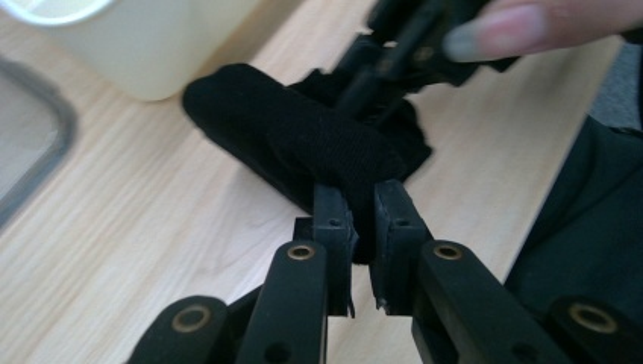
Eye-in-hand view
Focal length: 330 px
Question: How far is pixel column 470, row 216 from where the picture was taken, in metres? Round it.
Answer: Approximately 0.18m.

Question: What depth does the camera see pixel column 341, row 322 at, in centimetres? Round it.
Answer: Depth: 16cm.

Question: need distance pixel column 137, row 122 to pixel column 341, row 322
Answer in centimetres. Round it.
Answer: Just about 17cm.

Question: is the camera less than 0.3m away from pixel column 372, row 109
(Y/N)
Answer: Y.

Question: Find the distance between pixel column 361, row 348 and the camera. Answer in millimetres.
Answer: 161mm from the camera.

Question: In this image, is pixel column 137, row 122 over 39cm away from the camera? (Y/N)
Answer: N.

